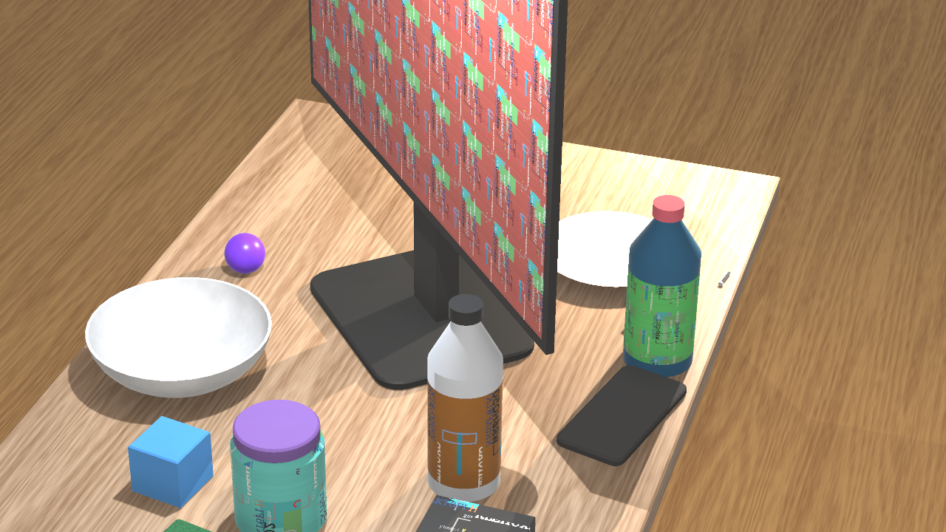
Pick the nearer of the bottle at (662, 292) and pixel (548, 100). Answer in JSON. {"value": "pixel (548, 100)"}
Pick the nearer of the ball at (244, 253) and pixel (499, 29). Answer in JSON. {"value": "pixel (499, 29)"}
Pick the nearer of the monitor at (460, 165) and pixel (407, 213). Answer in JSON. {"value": "monitor at (460, 165)"}
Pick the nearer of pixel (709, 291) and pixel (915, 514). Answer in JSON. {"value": "pixel (709, 291)"}
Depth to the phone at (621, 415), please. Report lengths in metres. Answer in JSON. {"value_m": 1.92}
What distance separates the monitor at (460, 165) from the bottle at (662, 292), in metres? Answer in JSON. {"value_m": 0.24}
